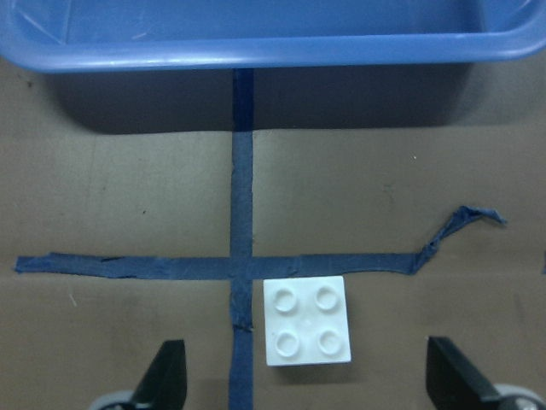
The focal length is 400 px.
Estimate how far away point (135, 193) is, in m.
0.188
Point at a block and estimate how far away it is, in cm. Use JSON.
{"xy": [304, 307], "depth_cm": 15.6}
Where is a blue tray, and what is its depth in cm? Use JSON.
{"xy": [54, 36], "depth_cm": 20.0}
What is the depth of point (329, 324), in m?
0.155
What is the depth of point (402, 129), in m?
0.194
